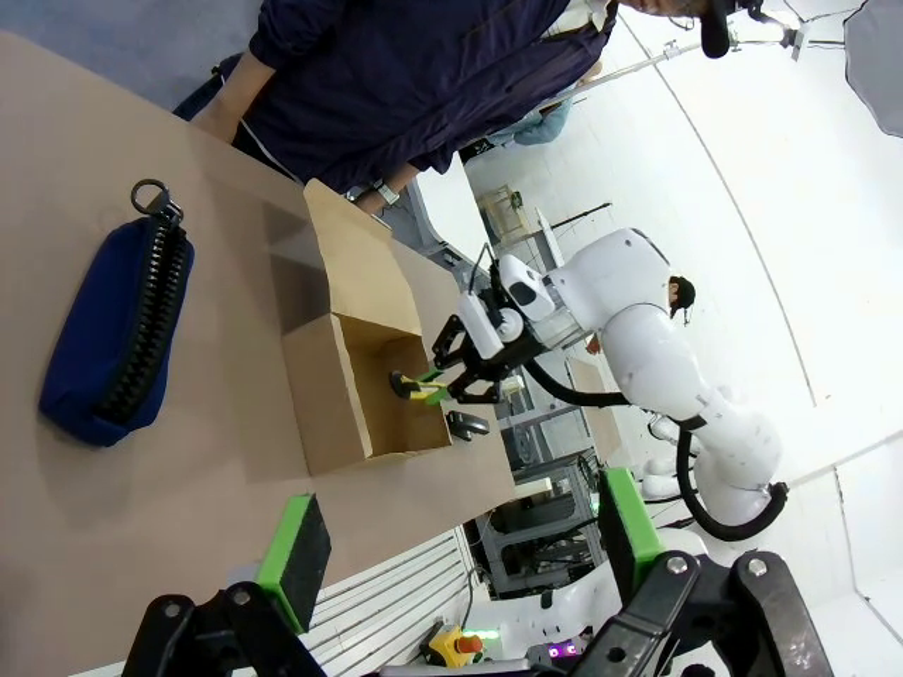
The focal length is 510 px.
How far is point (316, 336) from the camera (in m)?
0.61
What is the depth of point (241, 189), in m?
0.65
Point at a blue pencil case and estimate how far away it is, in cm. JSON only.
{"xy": [105, 381], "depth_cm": 32.6}
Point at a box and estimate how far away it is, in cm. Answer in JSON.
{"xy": [343, 356], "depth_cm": 59.9}
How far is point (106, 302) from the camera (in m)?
0.36
